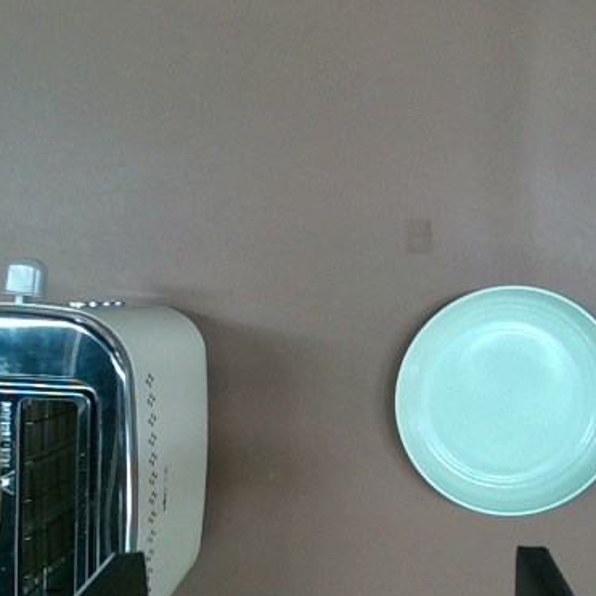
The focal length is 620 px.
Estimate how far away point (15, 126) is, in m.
0.55
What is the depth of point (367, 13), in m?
0.54
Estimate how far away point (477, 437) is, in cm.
55.0
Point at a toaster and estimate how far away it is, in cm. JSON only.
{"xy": [92, 384], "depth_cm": 37.3}
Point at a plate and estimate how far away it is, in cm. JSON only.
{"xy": [510, 389], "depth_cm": 54.8}
